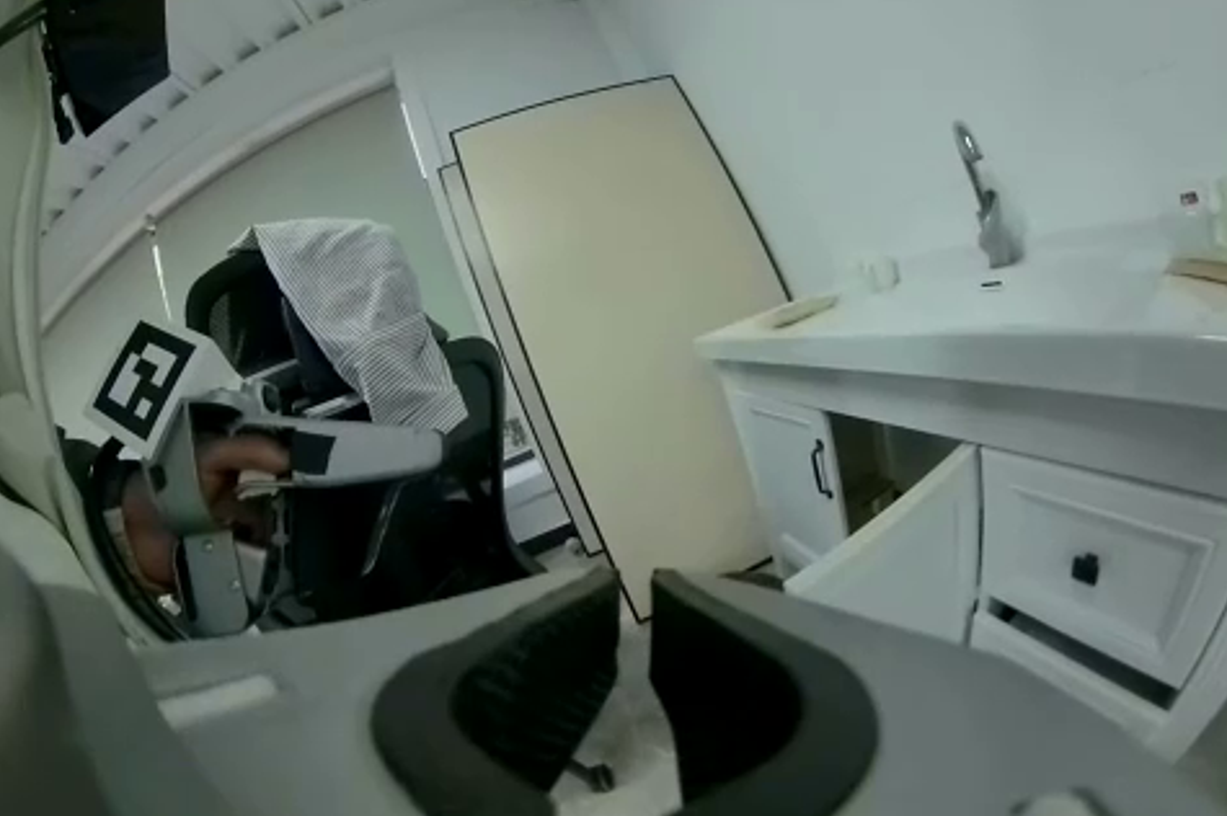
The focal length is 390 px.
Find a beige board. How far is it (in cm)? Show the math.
Location: (618, 231)
Edge pixels: (537, 378), (778, 283)
Apparent size = √((778 - 537)² + (378 - 283)²) = 259 px
True size ≈ 85.4 cm
Distance from the camera = focal length · true size / apparent size = 390 · 85.4 / 259 = 128.6 cm
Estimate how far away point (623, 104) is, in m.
1.297
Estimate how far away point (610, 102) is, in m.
1.293
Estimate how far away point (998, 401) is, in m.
0.304
